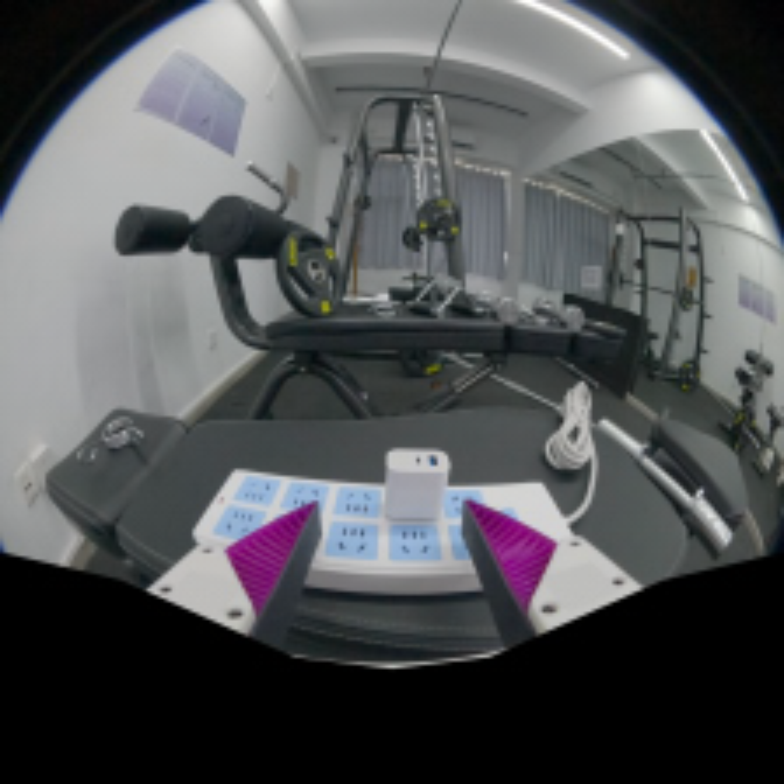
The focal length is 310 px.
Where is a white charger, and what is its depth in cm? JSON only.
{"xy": [418, 481], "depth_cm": 20.7}
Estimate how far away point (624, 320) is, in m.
1.879
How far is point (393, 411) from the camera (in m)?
1.625
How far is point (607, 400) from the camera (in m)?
1.895
